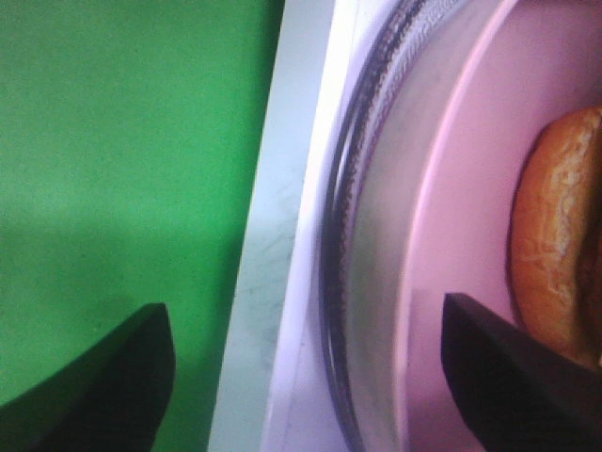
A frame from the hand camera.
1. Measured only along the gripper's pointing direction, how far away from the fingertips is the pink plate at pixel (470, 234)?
Approximately 4.8 cm.
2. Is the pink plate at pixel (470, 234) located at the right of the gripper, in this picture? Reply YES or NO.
YES.
